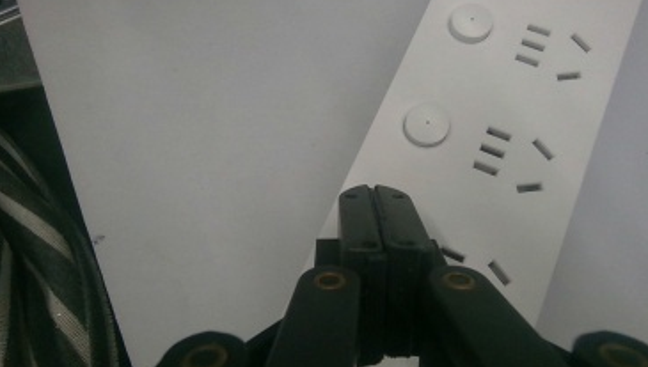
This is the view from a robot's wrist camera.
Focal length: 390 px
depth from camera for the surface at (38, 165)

Roughly 0.251 meters.

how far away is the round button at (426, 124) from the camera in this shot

Roughly 0.126 meters.

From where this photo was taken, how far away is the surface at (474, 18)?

Roughly 0.136 meters.

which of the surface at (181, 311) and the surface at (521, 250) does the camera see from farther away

The surface at (181, 311).

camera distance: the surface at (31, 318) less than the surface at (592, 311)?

No.

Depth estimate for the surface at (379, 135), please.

Roughly 0.129 meters.

